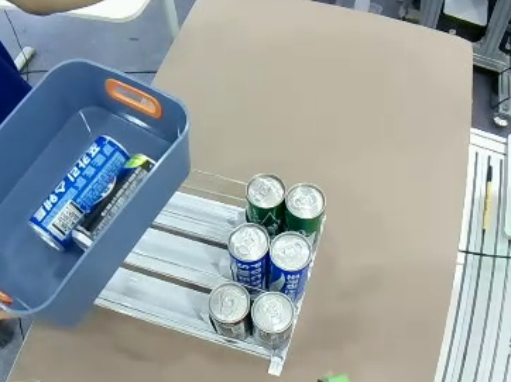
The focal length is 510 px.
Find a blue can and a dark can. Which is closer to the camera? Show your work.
Blue can: pixel (88, 183), depth ≈ 57.7 cm
Dark can: pixel (267, 188), depth ≈ 64.6 cm
Compare the depths: 57.7 < 64.6
Closer to the camera: blue can
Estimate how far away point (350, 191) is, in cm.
78.4
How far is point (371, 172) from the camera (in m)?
0.793
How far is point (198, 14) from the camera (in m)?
1.009
